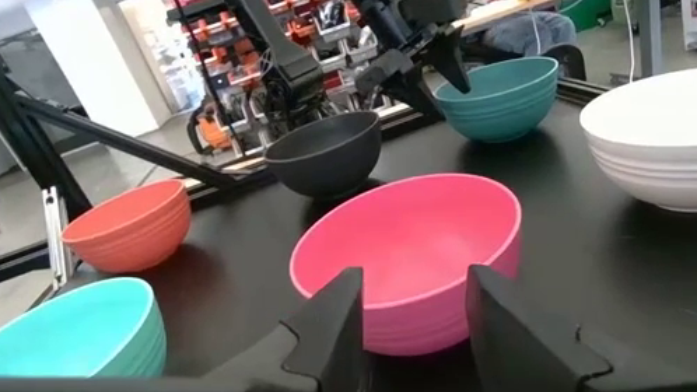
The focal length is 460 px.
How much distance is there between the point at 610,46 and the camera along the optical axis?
3.221 meters

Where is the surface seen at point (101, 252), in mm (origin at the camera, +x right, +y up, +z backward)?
(-266, -61, -495)

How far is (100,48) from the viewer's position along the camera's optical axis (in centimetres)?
453.1

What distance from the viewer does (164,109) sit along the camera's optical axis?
501.4 centimetres

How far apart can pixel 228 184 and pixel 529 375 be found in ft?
2.176

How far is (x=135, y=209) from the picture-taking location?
0.587 metres

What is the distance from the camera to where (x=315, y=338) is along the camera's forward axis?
0.223ft

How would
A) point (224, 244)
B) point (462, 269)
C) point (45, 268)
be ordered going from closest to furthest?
point (462, 269) < point (224, 244) < point (45, 268)

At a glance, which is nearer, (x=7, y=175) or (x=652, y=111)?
(x=652, y=111)

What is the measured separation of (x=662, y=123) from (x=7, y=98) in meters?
0.785

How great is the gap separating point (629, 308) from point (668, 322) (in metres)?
0.022

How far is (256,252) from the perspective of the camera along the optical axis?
0.496 m

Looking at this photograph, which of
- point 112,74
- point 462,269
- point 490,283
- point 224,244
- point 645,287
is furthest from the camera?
point 112,74

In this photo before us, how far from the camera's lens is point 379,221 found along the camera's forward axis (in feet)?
1.164

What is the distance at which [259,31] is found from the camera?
2.111ft

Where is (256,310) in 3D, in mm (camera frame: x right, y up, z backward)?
(-80, -100, -397)

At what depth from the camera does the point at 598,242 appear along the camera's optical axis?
0.321 meters

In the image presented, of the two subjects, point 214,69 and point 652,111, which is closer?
point 652,111

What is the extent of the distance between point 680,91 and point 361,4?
0.323 m

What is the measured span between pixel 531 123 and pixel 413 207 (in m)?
0.245

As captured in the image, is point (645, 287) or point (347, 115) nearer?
point (645, 287)

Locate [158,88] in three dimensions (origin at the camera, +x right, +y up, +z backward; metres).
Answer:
(-2.050, 1.159, -4.993)

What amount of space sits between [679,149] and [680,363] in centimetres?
12.7
